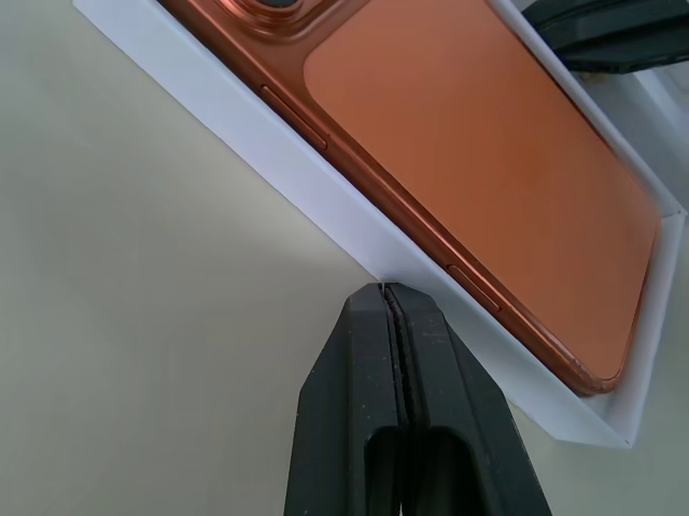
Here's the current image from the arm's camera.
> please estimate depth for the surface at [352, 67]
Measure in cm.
Approximately 9.1 cm
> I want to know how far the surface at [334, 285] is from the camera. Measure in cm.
Approximately 10.3 cm
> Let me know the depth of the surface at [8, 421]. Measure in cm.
Approximately 7.0 cm
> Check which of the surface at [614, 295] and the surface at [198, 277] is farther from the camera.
The surface at [614, 295]
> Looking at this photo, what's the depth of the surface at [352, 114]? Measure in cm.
Approximately 8.8 cm
